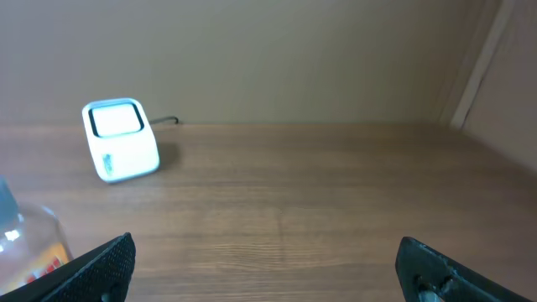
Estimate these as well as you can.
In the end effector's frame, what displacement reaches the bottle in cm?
left 13.8; down 5.0; forward 4.9
